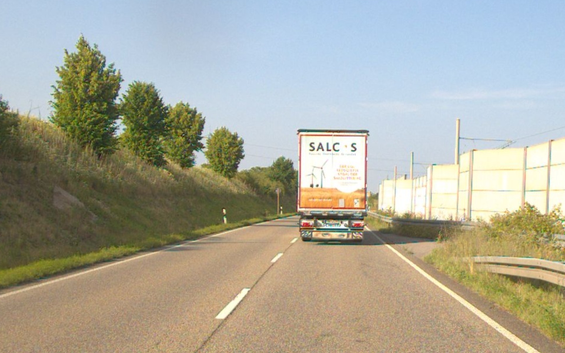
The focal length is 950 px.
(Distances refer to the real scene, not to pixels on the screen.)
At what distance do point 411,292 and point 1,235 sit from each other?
1331 centimetres

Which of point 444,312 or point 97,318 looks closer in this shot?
point 97,318

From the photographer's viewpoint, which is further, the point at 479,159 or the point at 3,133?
the point at 479,159

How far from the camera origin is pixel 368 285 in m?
17.8

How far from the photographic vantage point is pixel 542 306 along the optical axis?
13.0 metres

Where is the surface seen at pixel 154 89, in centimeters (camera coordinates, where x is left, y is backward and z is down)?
(914, -6935, -595)

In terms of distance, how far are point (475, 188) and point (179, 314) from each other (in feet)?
125

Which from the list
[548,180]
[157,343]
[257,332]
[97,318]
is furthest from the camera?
[548,180]

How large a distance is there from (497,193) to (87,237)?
73.7 ft

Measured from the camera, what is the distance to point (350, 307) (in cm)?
1394

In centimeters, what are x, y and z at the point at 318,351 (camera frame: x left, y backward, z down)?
(-37, -978, 172)

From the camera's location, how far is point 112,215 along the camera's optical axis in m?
39.9

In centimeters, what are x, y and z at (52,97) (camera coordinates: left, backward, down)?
(1295, -5480, -425)

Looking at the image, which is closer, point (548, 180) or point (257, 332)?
point (257, 332)

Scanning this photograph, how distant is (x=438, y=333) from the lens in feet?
36.8

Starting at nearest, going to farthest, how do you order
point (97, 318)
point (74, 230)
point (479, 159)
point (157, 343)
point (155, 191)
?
point (157, 343) < point (97, 318) < point (74, 230) < point (479, 159) < point (155, 191)

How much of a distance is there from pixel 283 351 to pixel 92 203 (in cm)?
2986

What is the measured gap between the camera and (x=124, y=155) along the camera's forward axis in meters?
63.7

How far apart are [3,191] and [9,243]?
19.0 ft

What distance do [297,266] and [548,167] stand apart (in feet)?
67.5

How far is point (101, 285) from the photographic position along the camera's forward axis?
1706 cm

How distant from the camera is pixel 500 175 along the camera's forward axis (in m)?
47.0

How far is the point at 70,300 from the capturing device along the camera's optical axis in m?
14.5
